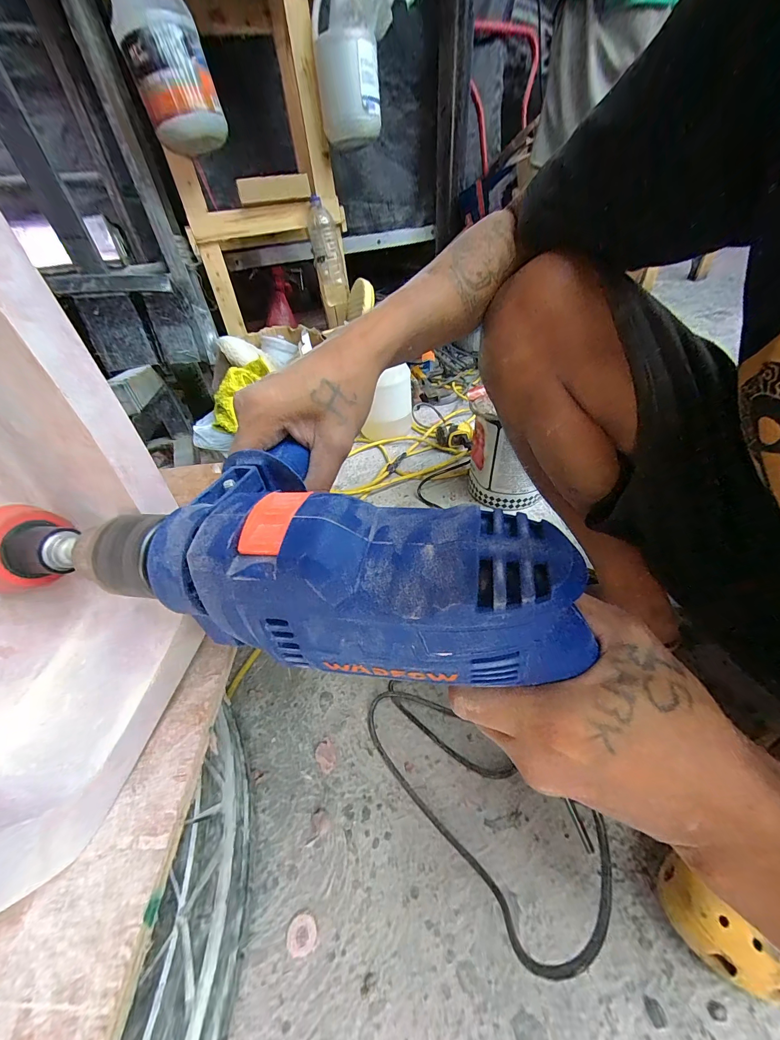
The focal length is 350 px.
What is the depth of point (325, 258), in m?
0.991
